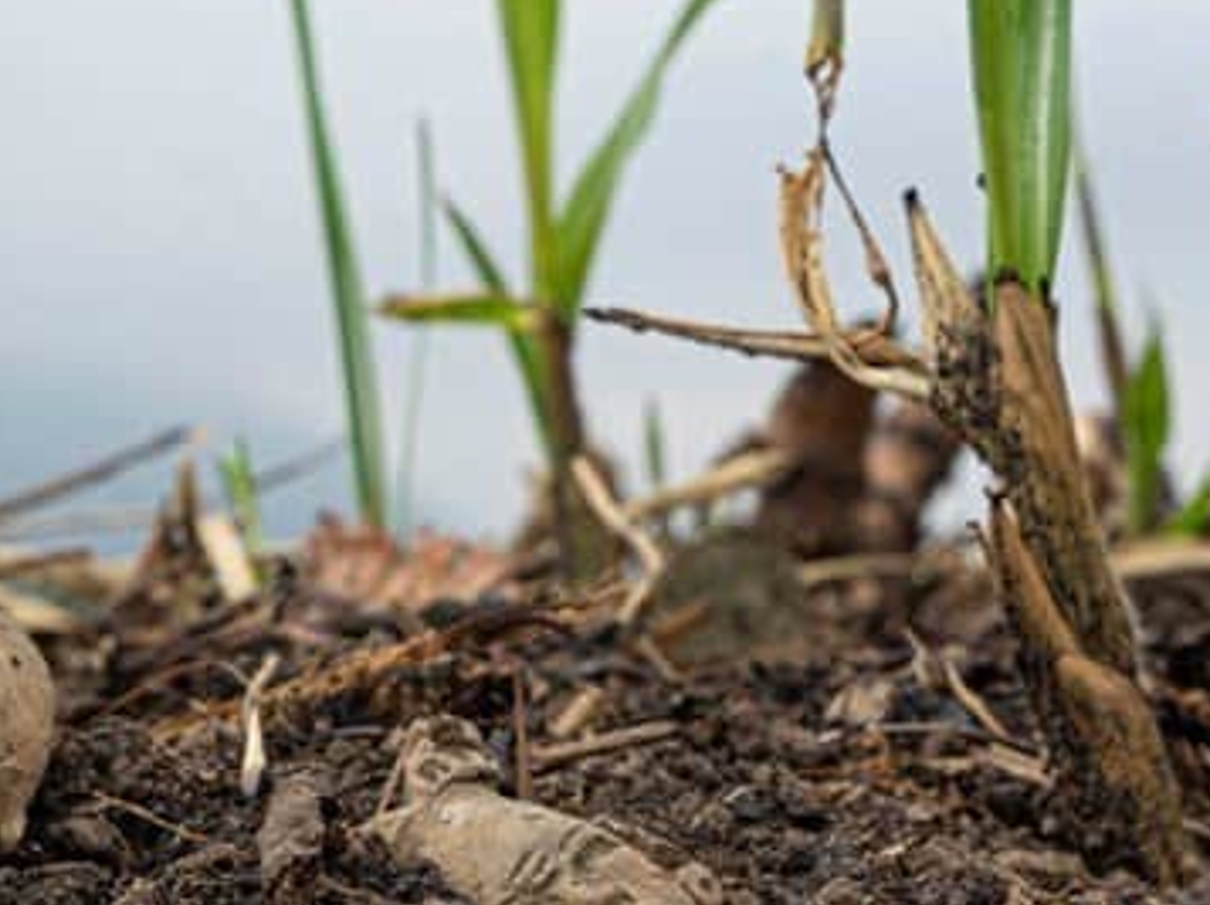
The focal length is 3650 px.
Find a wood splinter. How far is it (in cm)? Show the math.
Pixel: (1052, 564)
Edges: (910, 198), (1160, 882)
Span in pixels = sqrt((1160 - 910)^2 + (882 - 198)^2) = 728 px
Real span ≈ 11.6 cm
Depth = focal length * real span / span in pixels = 3650 * 11.6 / 728 = 58.2 cm
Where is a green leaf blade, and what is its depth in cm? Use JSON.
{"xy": [642, 116], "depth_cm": 80.4}
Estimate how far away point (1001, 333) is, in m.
0.57
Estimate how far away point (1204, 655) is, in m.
0.68
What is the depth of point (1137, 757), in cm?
58.0
